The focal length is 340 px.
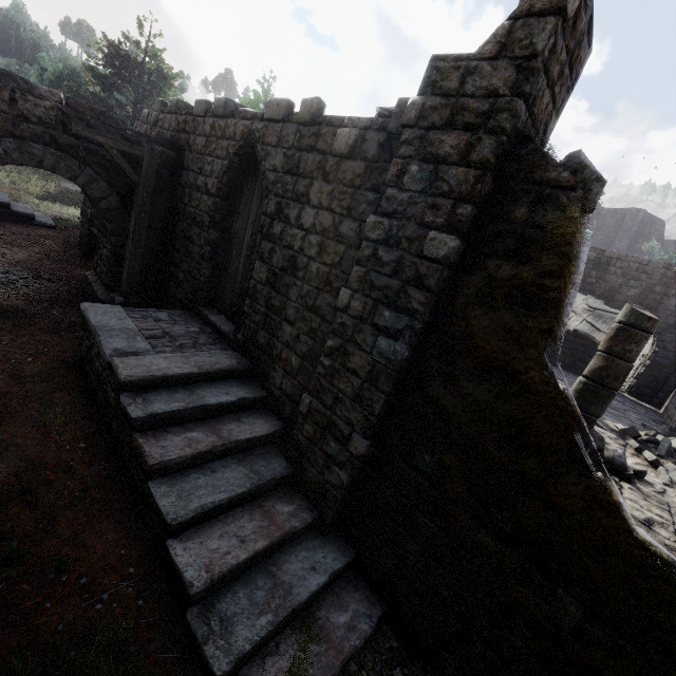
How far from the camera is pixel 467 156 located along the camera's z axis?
378 centimetres

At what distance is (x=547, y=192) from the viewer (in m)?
3.55

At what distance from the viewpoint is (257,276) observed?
6.84 meters

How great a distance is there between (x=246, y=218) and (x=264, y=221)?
121 cm

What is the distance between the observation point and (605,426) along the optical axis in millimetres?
10688

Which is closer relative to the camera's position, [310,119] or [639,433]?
[310,119]

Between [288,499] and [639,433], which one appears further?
[639,433]

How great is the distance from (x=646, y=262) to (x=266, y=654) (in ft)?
75.3

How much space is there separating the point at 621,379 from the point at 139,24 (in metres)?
24.1

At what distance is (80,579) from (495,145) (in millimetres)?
6731

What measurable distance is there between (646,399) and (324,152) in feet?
69.5

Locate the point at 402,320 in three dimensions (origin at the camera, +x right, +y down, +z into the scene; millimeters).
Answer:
(828, -222, 4309)

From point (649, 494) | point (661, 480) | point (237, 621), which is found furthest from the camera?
point (661, 480)

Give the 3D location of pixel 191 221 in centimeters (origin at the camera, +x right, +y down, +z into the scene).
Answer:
(-373, -297, 861)

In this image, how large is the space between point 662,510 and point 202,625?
841cm

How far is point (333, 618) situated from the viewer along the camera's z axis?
14.5ft

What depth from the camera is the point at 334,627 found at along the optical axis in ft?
14.2

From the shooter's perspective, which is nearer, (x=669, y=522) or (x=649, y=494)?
(x=669, y=522)

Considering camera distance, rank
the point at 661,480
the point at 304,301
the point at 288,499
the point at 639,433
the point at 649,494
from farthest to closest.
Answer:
the point at 639,433, the point at 661,480, the point at 649,494, the point at 304,301, the point at 288,499

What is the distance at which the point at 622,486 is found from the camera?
7.10 meters

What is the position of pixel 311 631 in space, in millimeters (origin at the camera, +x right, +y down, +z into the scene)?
(-332, 3618, 4172)

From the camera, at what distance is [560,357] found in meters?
20.1

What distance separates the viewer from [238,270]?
25.9 ft
